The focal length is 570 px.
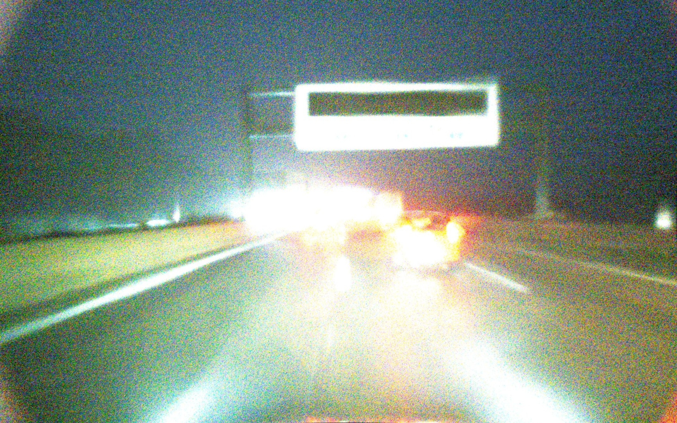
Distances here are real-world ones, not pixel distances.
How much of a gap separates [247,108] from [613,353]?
3307cm

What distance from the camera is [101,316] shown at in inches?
310

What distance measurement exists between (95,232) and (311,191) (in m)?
24.4

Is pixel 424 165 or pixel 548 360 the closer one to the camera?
pixel 548 360

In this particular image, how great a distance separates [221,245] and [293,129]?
15.5 m

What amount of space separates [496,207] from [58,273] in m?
30.4

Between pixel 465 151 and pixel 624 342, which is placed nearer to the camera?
pixel 624 342

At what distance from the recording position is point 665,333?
727 cm

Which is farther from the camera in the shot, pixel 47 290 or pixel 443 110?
pixel 443 110

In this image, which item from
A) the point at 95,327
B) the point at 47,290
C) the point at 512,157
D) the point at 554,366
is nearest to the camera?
the point at 554,366

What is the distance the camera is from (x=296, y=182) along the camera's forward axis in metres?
36.6

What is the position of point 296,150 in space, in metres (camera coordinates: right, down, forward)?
(-3.04, -3.51, 36.50)

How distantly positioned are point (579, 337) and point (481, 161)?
99.6ft

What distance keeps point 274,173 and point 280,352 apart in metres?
30.8

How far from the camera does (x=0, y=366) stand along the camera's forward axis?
5.46 meters

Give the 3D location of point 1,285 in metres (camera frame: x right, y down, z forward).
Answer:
(-5.15, 1.11, 8.56)

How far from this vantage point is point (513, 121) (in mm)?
36162

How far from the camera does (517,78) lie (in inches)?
1411

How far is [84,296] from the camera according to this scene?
958 centimetres

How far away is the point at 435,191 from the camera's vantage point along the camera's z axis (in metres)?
36.8

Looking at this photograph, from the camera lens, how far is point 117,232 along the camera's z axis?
44.8 feet

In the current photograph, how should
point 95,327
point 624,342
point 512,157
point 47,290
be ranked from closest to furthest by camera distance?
point 624,342
point 95,327
point 47,290
point 512,157

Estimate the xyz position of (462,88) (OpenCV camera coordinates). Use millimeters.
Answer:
(7579, -7318, 36510)
